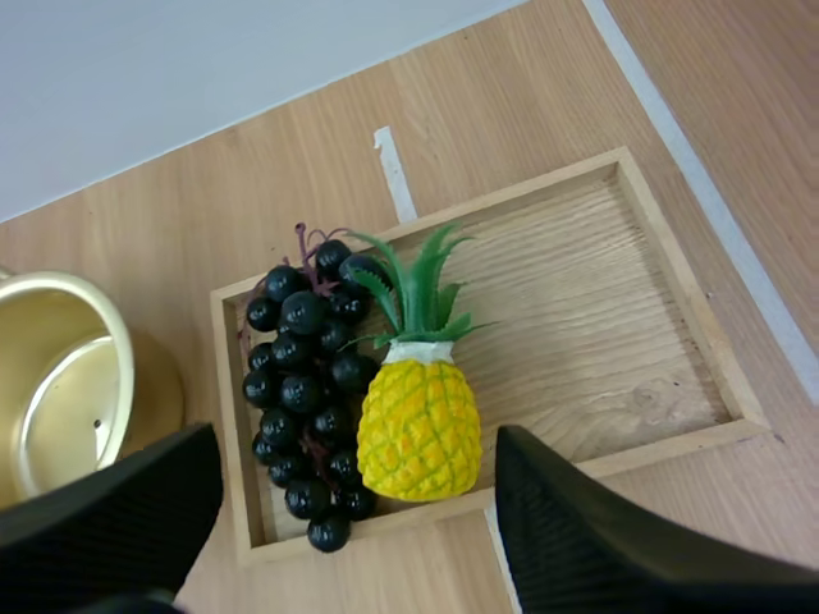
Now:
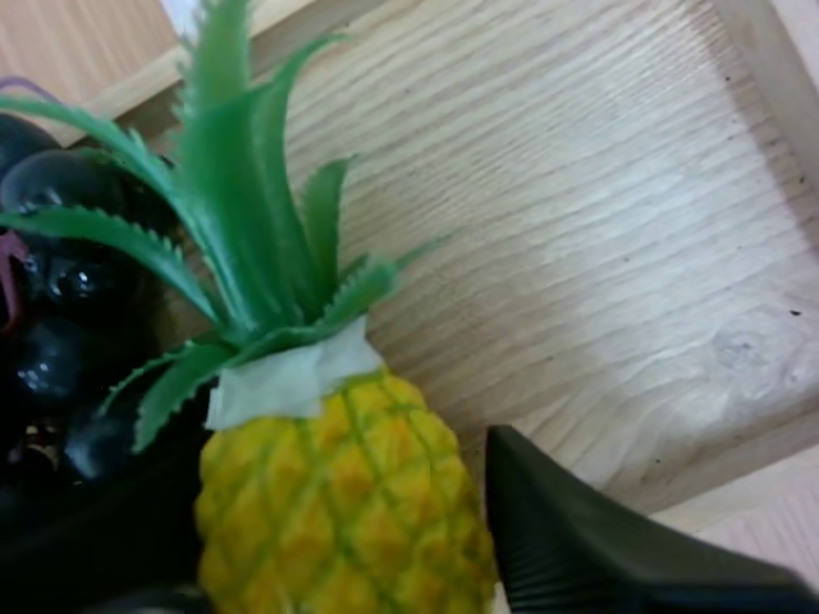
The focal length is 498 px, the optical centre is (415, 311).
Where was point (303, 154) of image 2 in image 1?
[446, 275]
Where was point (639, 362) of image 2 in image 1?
[593, 396]
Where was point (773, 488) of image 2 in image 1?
[646, 457]
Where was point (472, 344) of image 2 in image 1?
[510, 375]
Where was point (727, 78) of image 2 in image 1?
[650, 271]
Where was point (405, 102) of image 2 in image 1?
[496, 260]
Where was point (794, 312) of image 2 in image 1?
[675, 383]
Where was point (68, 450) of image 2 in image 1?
[332, 368]
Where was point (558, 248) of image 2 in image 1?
[559, 335]
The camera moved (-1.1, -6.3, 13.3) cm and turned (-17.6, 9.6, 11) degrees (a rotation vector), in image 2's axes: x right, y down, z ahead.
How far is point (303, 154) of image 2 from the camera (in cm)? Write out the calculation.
In image 1: (446, 275)
Lens distortion: small
Corrected for the turn = (446, 275) rotated by (17.6, -9.6, -11) degrees = (338, 115)
Shift in y = 115 - 154 = -39 px
Pixels from centre = 115 - 311 = -196 px
Depth = (focal length * move down - pixels from centre * move ahead) / shift = (498 * (-6.3) - (-196) * 13.3) / (-39) = (-3137.4 - (-2606.8)) / (-39) = -530.6 / (-39) = 13.6 cm
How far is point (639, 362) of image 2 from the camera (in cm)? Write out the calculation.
In image 1: (593, 396)
Lens distortion: small
Corrected for the turn = (593, 396) rotated by (17.6, -9.6, -11) degrees = (502, 216)
Shift in y = 216 - 362 = -146 px
Pixels from centre = 216 - 311 = -95 px
Depth = (focal length * move down - pixels from centre * move ahead) / shift = (498 * (-6.3) - (-95) * 13.3) / (-146) = (-3137.4 - (-1263.5)) / (-146) = -1873.9 / (-146) = 12.8 cm
